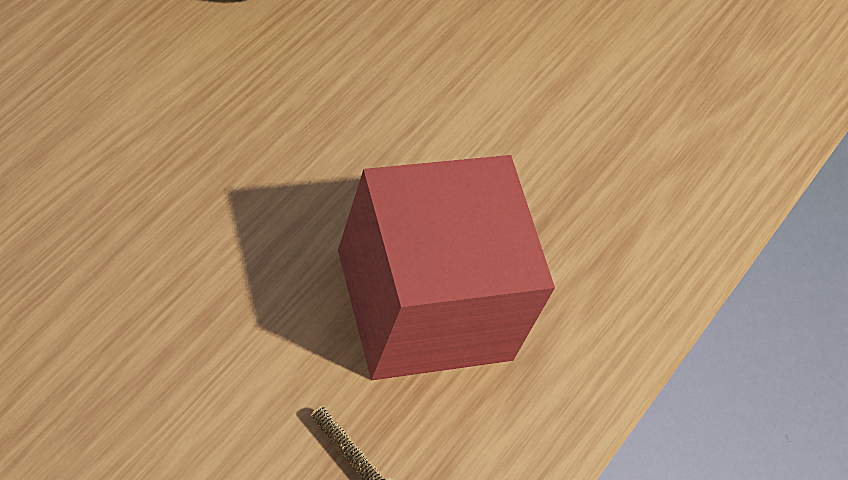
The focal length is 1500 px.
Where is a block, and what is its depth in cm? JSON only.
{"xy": [442, 265], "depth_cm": 48.7}
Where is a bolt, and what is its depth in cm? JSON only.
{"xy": [345, 445], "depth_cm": 49.7}
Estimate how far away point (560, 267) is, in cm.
56.0
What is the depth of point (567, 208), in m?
0.575
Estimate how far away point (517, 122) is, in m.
0.592
